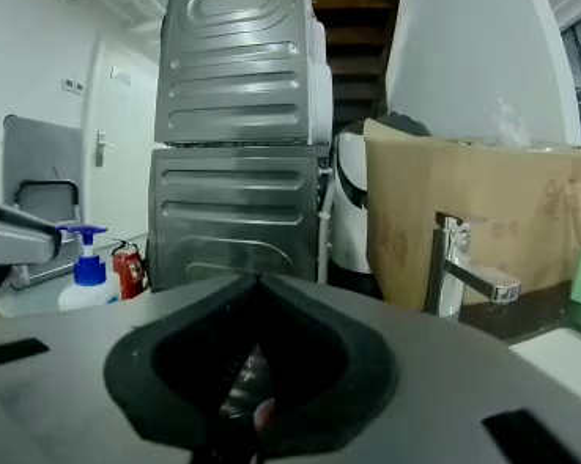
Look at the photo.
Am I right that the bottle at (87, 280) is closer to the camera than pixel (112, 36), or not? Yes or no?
yes
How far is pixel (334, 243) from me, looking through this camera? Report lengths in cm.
137.4 centimeters
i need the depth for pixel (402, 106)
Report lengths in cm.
165.9 centimeters
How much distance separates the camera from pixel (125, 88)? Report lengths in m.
1.820 meters
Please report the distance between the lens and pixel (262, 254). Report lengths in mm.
664 millimeters
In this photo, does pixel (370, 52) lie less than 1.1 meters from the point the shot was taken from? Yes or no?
no
